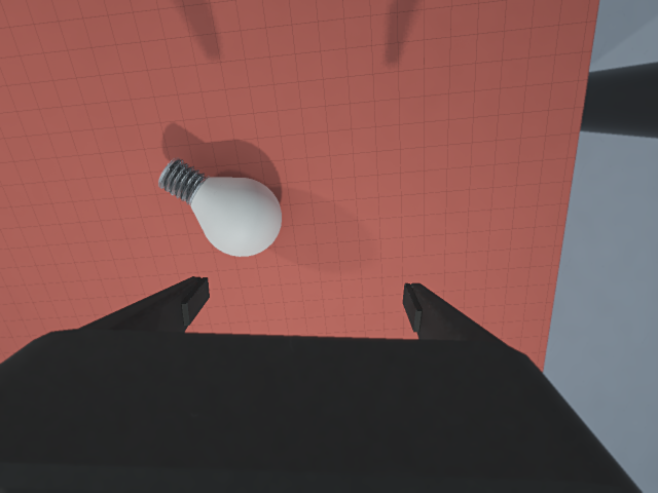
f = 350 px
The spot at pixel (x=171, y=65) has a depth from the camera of 25.3 cm.
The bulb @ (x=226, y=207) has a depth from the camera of 23.4 cm.
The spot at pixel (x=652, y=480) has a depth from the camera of 128.2 cm.
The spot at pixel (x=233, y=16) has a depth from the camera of 24.1 cm.
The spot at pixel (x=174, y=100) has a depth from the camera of 26.1 cm.
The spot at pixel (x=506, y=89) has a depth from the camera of 25.2 cm.
